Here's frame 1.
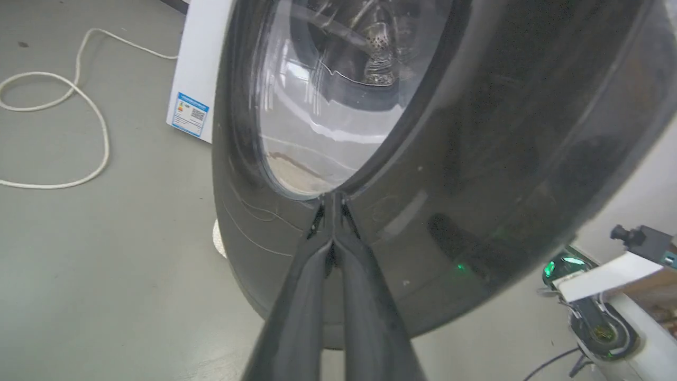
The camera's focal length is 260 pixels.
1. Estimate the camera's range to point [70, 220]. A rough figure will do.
17 in
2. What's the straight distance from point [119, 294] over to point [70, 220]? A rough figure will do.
6 in
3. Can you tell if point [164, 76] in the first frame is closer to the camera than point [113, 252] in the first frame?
no
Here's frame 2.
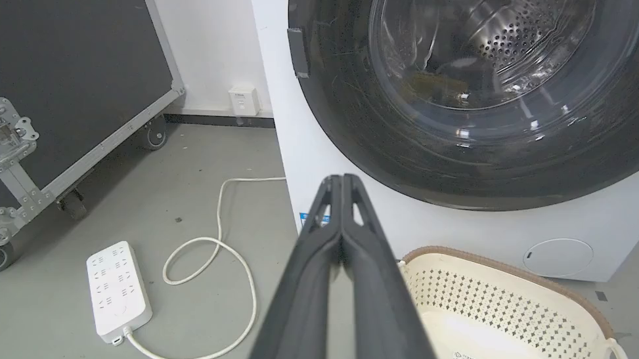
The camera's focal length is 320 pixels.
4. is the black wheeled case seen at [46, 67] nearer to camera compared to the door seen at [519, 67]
no
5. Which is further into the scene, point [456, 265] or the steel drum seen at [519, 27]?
point [456, 265]
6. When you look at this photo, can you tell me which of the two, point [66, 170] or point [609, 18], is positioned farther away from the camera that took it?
point [66, 170]
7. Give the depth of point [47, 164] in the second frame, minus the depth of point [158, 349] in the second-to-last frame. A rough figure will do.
14 in
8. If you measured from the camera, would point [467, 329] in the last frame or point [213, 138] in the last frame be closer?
point [467, 329] in the last frame
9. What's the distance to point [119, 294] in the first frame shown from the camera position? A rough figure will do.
17 in
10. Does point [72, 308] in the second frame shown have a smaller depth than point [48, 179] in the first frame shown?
no
